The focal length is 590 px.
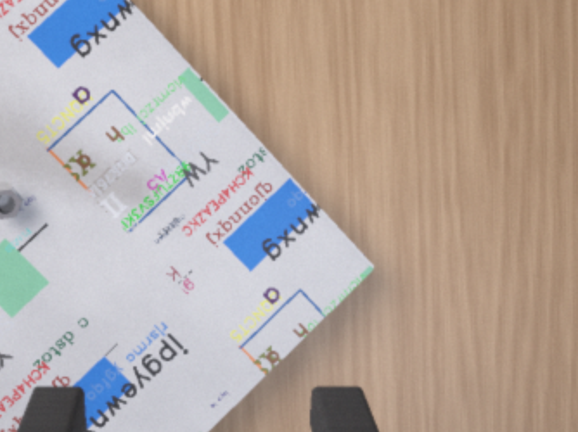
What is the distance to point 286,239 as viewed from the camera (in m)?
0.222

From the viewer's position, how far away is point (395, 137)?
0.241 metres

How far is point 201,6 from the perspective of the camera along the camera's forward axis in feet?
0.698

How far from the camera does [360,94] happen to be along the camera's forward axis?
0.771ft
